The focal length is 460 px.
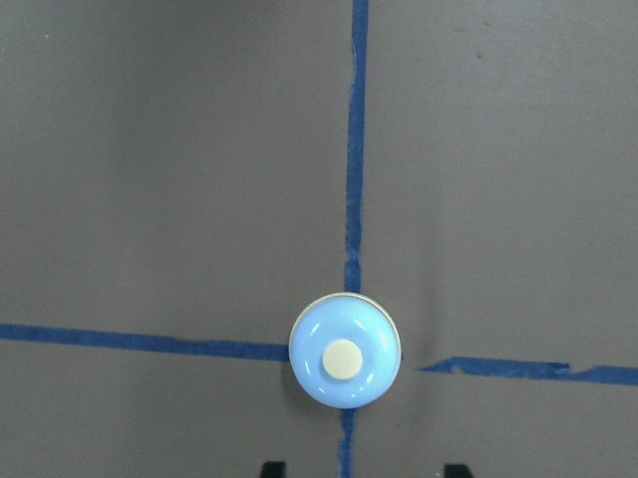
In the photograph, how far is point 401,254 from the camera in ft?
0.913

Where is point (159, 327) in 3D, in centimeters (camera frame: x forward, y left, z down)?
(28.8, 10.1, 5.6)

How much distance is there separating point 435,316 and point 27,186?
0.275m

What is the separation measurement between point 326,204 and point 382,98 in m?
0.075

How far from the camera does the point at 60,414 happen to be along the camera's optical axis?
11.34 inches

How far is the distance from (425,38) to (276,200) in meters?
0.137

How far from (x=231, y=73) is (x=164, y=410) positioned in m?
0.216

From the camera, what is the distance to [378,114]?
0.940 ft

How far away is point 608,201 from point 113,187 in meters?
0.305

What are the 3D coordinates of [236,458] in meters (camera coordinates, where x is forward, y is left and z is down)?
(0.276, 0.050, 0.133)

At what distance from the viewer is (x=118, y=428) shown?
0.284 m

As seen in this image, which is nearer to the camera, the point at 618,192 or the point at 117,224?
the point at 618,192

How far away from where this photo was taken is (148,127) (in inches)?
11.80

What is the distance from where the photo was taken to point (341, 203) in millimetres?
284

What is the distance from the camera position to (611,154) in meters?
0.272

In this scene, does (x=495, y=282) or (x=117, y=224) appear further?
(x=117, y=224)

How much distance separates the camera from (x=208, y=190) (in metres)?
0.293

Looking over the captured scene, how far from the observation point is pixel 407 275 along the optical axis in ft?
0.908

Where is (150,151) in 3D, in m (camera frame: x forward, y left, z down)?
(0.298, 0.110, -0.055)

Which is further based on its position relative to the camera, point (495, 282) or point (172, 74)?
point (172, 74)

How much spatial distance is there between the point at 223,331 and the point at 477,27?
245mm
